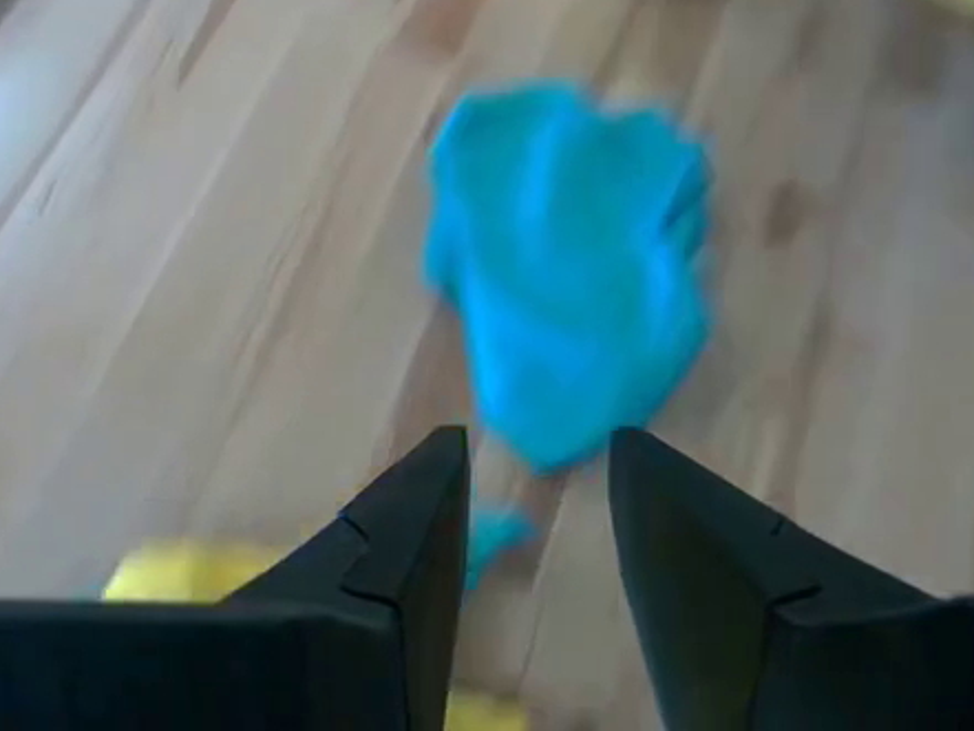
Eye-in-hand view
Please estimate how far the cloth at pixel (568, 230) lies ahead of the gripper tips along its pointing axis.
A. 41.6 inches
B. 9.6 inches
C. 19.9 inches
D. 4.6 inches
B
Specify the displacement of the fingertips to the yellow towel at pixel (171, 573), resolved along the gripper's left-right, up-down and forward-back axes.
A. 4.9 inches to the left, 4.5 inches up, 4.7 inches forward
B. 4.9 inches to the right, 4.5 inches up, 4.7 inches forward
C. 4.9 inches to the left, 4.5 inches down, 4.7 inches forward
D. 4.9 inches to the right, 4.5 inches down, 4.7 inches forward
C
Must the end effector translate rightward to align with the cloth at pixel (568, 230)?
A. No
B. Yes
B
